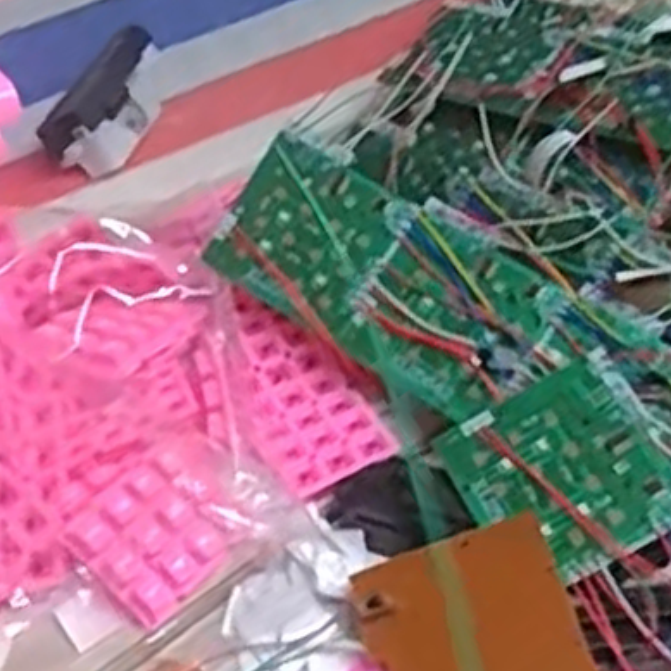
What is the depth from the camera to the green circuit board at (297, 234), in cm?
48.9
